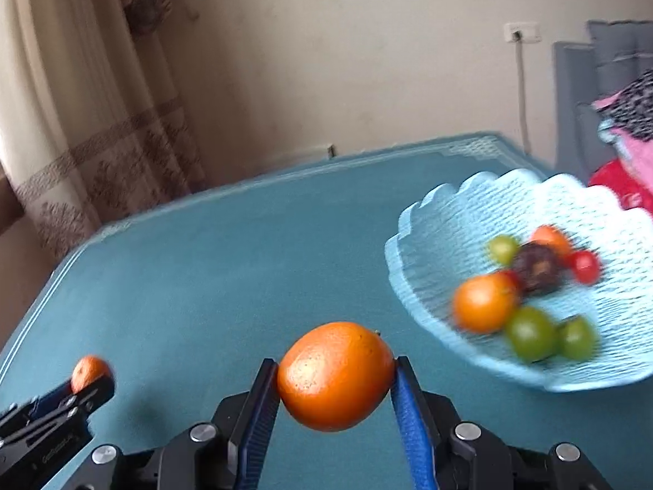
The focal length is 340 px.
Input: Told to pick the object farther right in the photo, which should the robot choose: the dark purple fruit near <534, 265> or the orange fruit near <337, 373>?
Output: the dark purple fruit
Input: Would a gripper nudging the green tomato near <578, 338> straight to the image's closest side edge push it left or right?
Output: right
Input: To touch the dark purple fruit near <534, 265>, would the camera have to travel farther than the orange fruit near <337, 373> is from it?
Output: yes
Input: If the orange fruit near <337, 373> were perfectly sharp in this shot, would any blur on the green tomato near <578, 338> come from it being in front of the focus or behind the focus?
Output: behind the focus
Input: Someone faces the lens and wants the green tomato near <578, 338>. Starting from the orange fruit near <337, 373>, which way should they reach, their left or right?
Output: left
